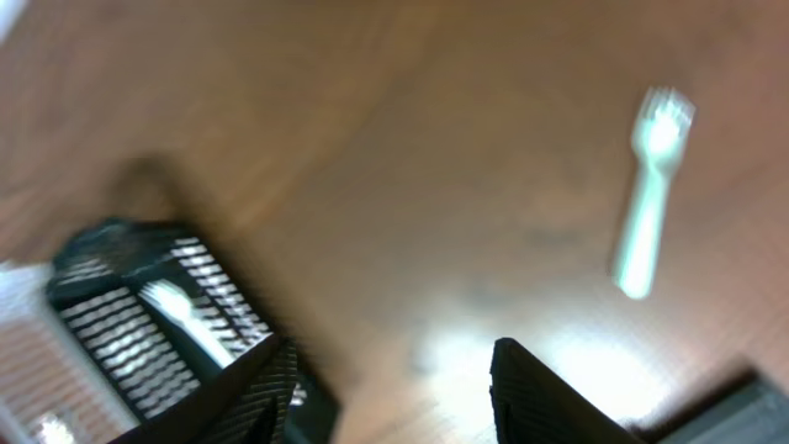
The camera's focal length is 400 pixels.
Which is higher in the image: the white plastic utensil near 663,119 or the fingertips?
The white plastic utensil near 663,119
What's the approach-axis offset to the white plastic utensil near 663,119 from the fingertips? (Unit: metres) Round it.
0.25 metres
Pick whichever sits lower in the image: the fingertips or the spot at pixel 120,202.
The fingertips
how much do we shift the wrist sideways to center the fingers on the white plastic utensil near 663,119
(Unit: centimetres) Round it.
Right 22 centimetres
